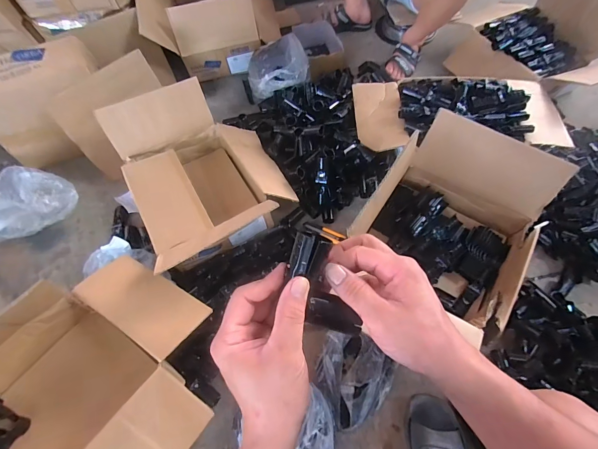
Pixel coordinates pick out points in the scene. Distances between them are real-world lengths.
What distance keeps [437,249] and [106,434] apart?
73.7 cm

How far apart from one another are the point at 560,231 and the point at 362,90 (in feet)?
2.182

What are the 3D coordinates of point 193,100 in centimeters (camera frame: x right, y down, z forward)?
(-28.6, -33.5, 88.5)

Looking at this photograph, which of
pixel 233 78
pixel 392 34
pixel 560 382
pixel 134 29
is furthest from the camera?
pixel 392 34

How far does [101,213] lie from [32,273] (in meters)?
0.222

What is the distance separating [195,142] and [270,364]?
819 mm

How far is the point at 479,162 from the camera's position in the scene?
28.86 inches

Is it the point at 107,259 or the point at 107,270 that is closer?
the point at 107,270

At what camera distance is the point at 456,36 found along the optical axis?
125.5 centimetres

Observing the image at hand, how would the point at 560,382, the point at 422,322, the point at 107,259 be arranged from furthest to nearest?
the point at 107,259 > the point at 560,382 > the point at 422,322

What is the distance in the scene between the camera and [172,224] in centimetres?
77.8

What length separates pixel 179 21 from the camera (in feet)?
3.479

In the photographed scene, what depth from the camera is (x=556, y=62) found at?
1062 mm

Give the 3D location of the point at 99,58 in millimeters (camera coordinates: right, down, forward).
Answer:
(-642, -532, 1052)

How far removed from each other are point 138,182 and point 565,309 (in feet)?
3.462

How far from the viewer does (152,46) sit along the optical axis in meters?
1.127

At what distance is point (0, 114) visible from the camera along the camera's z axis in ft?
2.733

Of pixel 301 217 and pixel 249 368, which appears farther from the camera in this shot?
pixel 301 217

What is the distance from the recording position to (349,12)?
1.370 m

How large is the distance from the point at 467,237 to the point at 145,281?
29.06 inches

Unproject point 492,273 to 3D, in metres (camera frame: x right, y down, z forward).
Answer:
(0.457, 0.115, 0.775)

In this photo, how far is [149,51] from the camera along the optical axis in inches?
44.51

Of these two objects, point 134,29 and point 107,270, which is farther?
point 134,29
